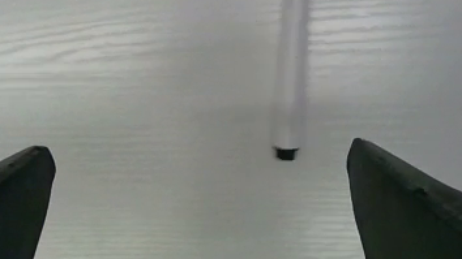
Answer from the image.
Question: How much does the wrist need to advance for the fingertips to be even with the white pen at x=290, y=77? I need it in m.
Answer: About 0.086 metres, forward only.

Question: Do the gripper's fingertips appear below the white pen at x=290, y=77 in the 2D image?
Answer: Yes.

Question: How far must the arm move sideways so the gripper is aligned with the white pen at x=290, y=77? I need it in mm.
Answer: 42 millimetres to the right to line up with the white pen at x=290, y=77.

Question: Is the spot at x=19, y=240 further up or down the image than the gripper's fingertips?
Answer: In the image, the spot at x=19, y=240 appears further down.

